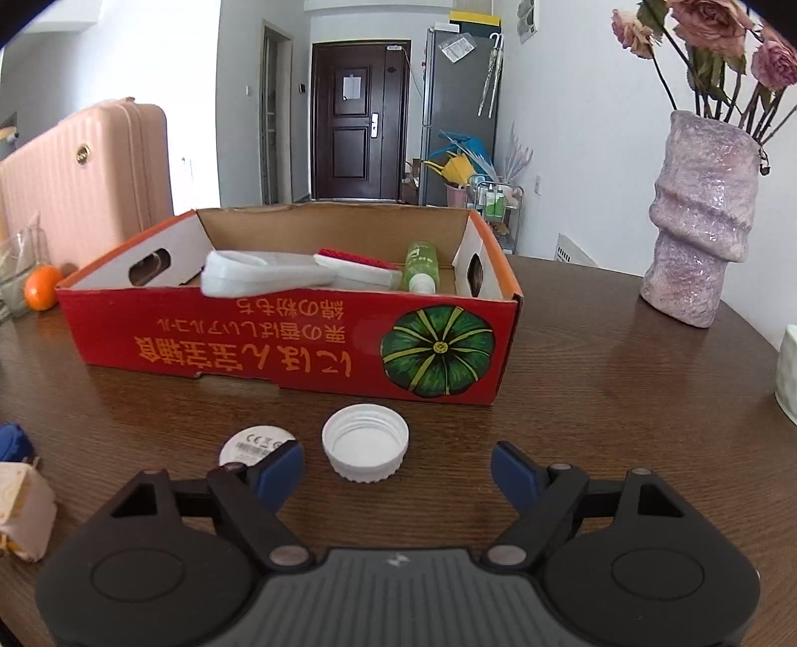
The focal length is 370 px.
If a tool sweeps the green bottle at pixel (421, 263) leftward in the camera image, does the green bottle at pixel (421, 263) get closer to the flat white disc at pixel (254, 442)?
yes
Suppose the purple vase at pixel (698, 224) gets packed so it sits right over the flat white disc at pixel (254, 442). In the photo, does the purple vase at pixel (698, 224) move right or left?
left
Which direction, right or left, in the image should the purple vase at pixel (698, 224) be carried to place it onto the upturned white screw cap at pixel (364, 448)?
left
